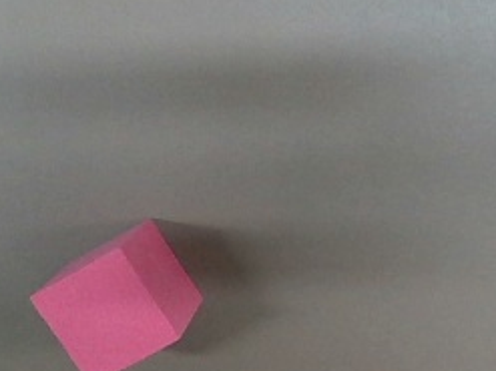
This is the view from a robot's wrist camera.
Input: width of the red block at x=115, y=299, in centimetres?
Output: 8.3 cm.
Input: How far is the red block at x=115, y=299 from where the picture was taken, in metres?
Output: 0.413 m.
